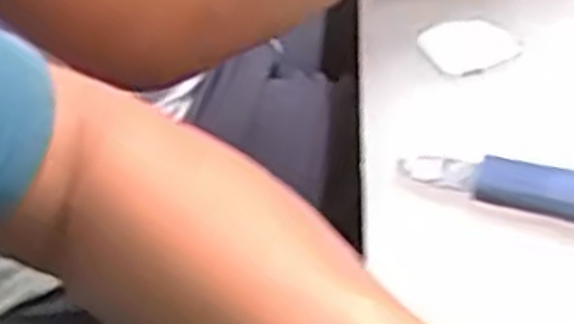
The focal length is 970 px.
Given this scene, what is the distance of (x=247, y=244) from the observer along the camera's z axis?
357mm

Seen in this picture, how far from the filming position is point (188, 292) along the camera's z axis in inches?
14.06

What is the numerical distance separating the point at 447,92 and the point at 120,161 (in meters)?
0.458

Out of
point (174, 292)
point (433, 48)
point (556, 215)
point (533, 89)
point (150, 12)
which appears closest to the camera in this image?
point (174, 292)

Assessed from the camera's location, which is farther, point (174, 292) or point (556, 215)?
point (556, 215)

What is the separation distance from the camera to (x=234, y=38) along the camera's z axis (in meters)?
0.524

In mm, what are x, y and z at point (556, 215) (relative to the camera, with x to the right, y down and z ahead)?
(138, 28, 492)

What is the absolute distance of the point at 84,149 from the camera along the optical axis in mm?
387

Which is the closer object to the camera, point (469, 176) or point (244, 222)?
point (244, 222)

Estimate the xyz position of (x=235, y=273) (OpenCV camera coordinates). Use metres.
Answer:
(-0.017, 0.039, 0.347)

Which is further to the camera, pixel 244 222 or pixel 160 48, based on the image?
pixel 160 48

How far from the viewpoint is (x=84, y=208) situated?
1.231 feet

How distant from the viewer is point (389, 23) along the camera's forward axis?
2.125 ft

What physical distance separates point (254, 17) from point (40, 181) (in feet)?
0.574

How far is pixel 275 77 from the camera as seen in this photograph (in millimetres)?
814

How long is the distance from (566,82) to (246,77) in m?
0.270

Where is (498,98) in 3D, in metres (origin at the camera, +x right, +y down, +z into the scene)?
(0.182, -0.055, 0.827)

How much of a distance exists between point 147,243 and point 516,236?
9.25 inches

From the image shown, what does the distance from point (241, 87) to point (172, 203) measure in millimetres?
441

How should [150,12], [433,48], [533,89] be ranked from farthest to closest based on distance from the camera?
[533,89]
[433,48]
[150,12]

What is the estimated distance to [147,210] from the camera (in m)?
0.373

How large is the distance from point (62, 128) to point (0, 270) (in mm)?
304

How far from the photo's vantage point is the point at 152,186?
0.379 m
